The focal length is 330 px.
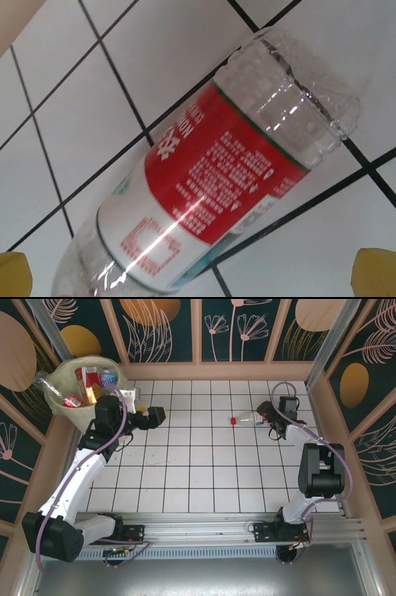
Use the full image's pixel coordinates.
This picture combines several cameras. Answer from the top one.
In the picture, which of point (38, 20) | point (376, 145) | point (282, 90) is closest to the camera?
point (282, 90)

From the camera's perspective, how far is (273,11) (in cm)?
20.0

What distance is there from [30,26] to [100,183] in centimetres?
20.0

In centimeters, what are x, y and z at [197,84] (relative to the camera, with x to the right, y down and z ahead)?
(-0.1, -4.3, 21.9)

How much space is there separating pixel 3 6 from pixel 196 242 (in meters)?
0.318

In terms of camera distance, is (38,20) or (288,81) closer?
(288,81)

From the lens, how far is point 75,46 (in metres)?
0.289

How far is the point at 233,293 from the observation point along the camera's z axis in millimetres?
186

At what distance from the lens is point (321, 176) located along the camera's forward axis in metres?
0.173

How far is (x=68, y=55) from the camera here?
29.2cm

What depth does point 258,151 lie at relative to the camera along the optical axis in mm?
131

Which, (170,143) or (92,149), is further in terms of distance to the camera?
(92,149)

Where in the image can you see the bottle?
(208, 184)

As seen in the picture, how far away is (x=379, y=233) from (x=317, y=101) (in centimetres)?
7.2

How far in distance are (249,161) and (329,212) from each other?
6.5cm

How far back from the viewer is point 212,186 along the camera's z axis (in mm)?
135

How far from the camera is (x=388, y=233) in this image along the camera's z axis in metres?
0.155

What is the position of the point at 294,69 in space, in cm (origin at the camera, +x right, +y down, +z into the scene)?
(4.1, -3.4, 14.1)
